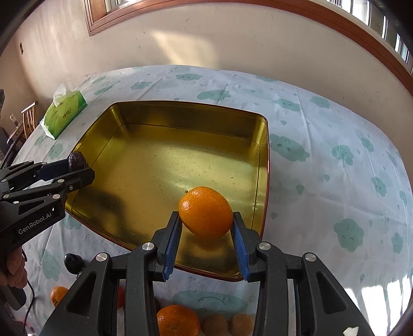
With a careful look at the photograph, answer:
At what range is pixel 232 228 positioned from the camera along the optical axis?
10.7 cm

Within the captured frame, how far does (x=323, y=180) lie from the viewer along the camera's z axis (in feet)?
0.582

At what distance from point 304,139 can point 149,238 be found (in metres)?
0.263

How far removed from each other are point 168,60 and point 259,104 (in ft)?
1.509

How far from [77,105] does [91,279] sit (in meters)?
0.438

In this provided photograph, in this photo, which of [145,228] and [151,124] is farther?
[151,124]

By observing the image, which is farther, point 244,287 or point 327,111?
point 327,111

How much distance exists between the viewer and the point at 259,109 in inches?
10.24

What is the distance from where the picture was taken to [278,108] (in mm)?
266

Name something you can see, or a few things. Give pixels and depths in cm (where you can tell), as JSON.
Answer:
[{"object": "gold tin", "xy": [160, 165], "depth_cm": 19.8}, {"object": "cloth", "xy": [395, 287]}]

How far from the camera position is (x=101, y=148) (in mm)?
213

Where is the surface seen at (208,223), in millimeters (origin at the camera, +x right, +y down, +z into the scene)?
(2, 30, 99)

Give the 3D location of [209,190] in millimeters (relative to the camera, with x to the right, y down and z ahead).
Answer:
(3, 10, 112)

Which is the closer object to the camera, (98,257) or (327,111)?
(98,257)

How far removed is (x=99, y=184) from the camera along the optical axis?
0.609ft

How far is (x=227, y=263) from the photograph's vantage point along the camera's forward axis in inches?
5.32

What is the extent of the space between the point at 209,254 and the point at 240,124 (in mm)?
158

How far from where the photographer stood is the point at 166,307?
0.096 m
